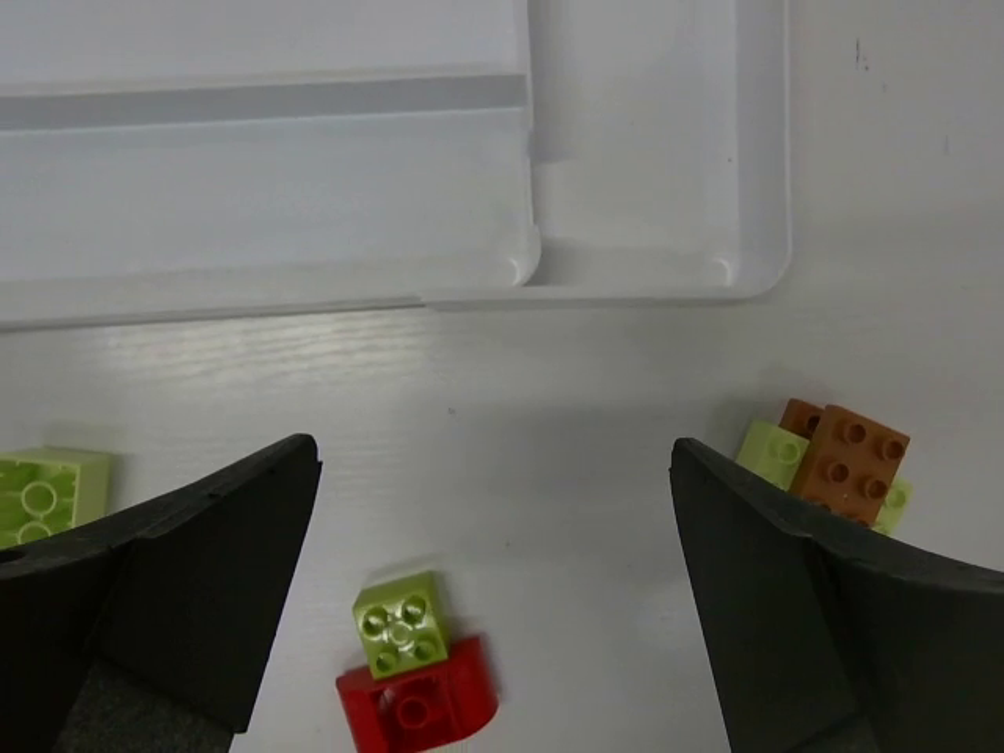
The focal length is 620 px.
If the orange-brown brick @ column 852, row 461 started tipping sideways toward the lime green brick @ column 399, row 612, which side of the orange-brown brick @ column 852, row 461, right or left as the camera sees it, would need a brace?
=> left
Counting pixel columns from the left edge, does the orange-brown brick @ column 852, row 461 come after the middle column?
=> yes
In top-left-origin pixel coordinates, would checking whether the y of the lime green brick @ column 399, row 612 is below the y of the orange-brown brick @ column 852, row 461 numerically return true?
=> no
